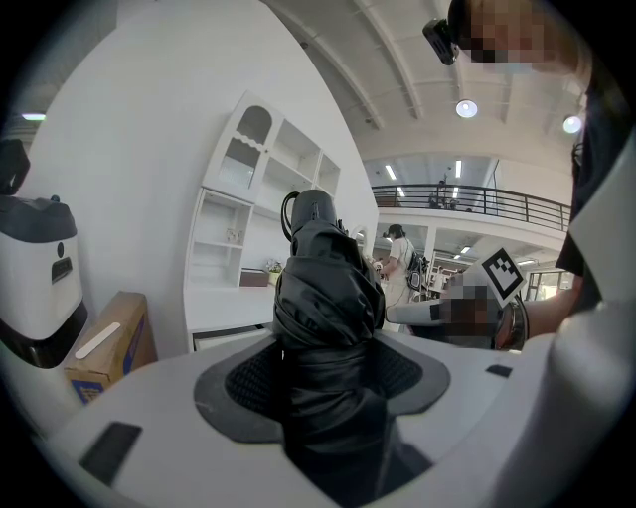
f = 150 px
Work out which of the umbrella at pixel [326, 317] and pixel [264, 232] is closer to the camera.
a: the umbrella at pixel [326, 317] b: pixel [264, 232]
a
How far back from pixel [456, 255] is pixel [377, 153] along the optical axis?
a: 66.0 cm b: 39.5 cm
a
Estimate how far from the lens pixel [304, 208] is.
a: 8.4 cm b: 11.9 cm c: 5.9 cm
b
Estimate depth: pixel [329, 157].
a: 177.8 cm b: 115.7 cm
b
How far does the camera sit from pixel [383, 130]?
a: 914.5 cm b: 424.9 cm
b
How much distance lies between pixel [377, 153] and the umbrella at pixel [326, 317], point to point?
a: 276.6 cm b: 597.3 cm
b
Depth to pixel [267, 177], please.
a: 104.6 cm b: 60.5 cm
a
